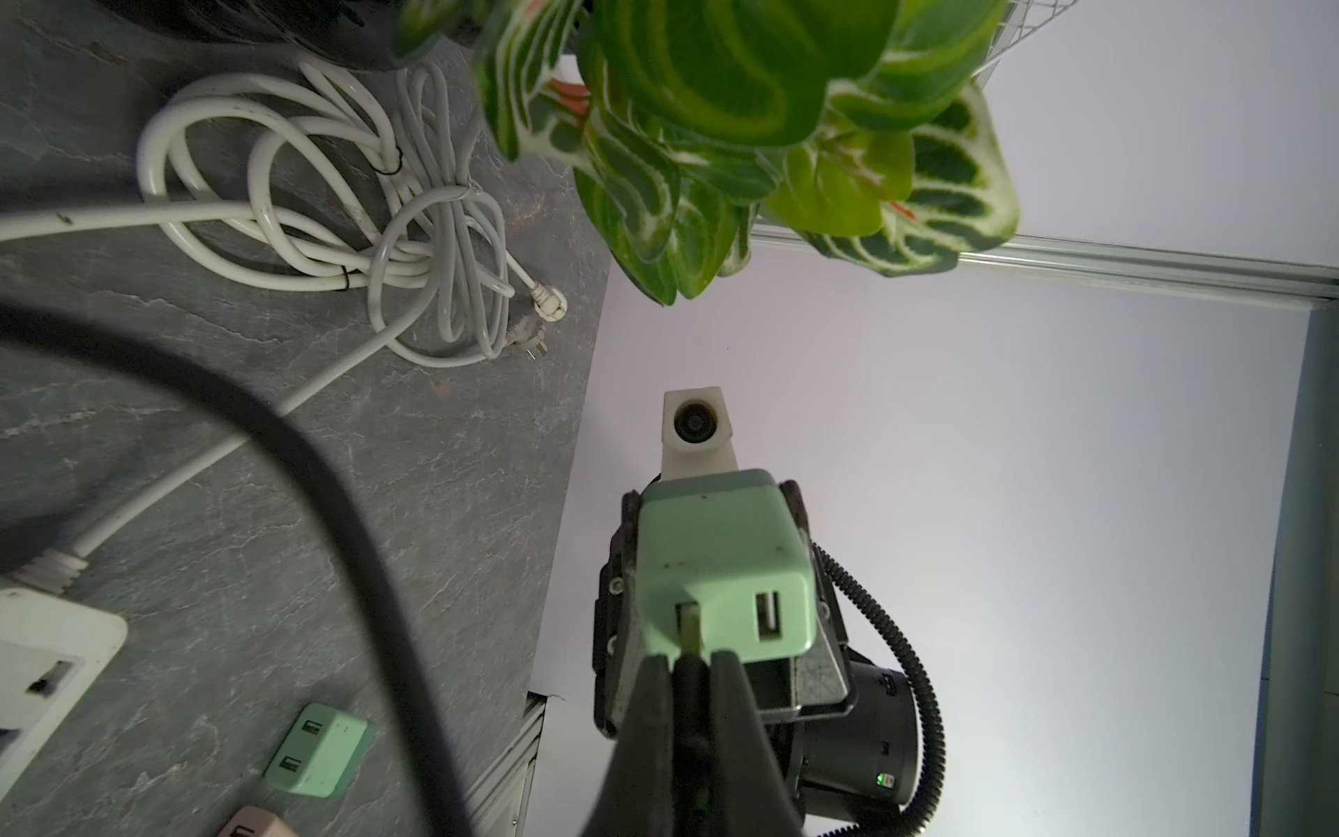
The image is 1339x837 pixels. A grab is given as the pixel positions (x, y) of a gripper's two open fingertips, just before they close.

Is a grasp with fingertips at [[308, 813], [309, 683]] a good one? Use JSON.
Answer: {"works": true}

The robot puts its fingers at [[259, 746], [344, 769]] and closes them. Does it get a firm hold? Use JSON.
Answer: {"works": true}

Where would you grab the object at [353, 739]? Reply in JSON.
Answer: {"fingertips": [[280, 810], [348, 689]]}

